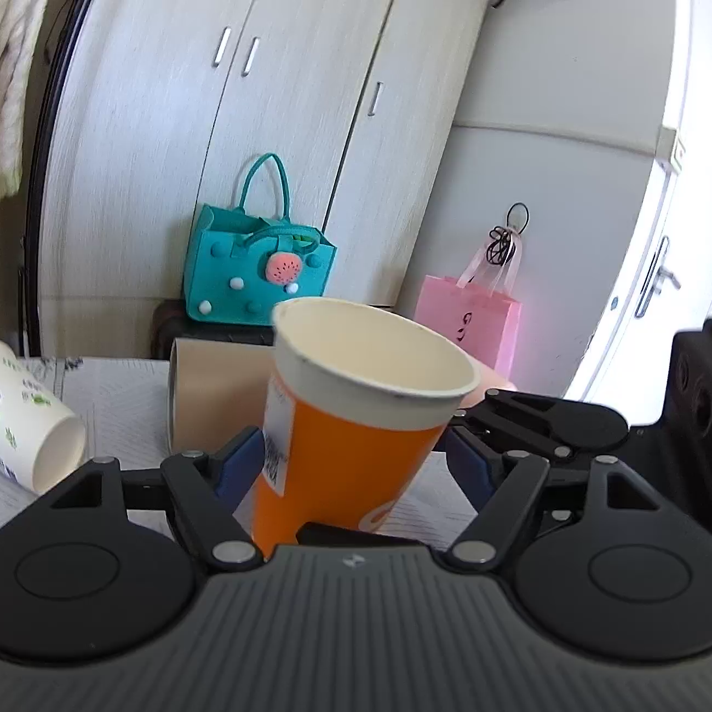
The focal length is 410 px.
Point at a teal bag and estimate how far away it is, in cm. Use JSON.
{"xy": [259, 263], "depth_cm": 78.7}
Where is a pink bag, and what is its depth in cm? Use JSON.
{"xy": [467, 323], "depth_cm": 102.8}
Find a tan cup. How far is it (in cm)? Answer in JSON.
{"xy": [215, 389], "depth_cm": 22.4}
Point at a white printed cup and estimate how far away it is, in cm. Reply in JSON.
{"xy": [10, 417], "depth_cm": 15.2}
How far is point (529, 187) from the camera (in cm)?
95.1
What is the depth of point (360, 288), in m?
1.25
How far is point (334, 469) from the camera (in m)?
0.14
